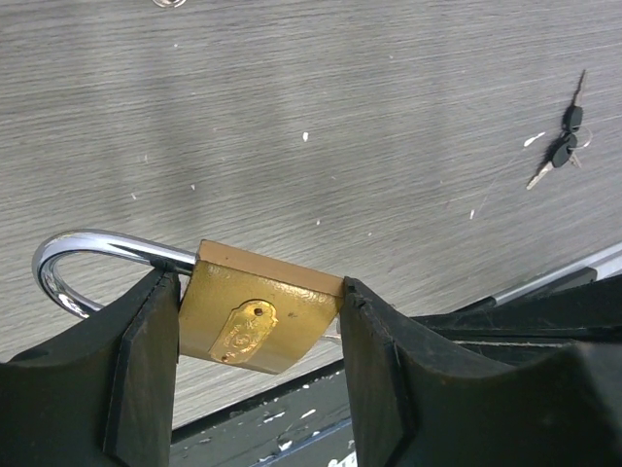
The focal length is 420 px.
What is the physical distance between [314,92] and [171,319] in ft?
0.645

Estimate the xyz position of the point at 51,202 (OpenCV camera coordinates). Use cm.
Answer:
(-13.8, -1.6, 21.2)

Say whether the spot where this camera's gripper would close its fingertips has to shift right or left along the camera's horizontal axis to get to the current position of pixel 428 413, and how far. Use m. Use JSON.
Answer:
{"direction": "right", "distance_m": 0.034}

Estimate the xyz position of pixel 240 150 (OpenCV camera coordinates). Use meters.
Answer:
(-0.044, -0.051, 0.257)

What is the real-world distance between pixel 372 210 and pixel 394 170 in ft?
0.111

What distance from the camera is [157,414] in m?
0.100

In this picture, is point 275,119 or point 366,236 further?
point 366,236

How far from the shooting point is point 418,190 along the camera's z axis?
34.2 cm

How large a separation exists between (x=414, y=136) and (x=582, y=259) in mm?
311

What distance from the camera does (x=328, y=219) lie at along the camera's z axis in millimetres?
307

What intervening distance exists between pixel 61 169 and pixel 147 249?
0.408 ft

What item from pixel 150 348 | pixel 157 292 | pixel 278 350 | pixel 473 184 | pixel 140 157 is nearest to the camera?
pixel 150 348

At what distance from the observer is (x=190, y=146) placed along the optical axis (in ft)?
0.788

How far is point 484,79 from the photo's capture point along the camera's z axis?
33.9cm

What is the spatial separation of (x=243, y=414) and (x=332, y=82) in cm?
25.4

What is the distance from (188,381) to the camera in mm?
290

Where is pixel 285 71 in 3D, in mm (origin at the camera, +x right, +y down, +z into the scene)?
(-16, -99, 255)

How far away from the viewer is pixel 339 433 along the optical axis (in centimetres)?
38.3

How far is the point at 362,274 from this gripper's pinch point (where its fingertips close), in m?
0.201

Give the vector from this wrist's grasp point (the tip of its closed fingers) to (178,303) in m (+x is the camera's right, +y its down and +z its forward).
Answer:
(-0.026, 0.003, -0.022)

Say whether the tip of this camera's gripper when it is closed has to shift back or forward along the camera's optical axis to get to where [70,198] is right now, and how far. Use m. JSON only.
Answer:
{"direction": "forward", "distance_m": 0.068}

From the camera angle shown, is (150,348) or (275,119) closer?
(150,348)

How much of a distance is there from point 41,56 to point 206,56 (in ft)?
0.270

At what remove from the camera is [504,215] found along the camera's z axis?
0.407 metres

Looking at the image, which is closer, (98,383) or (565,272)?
(98,383)

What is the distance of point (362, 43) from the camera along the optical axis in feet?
0.904

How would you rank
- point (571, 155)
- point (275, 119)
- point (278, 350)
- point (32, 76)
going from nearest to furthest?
1. point (278, 350)
2. point (32, 76)
3. point (275, 119)
4. point (571, 155)
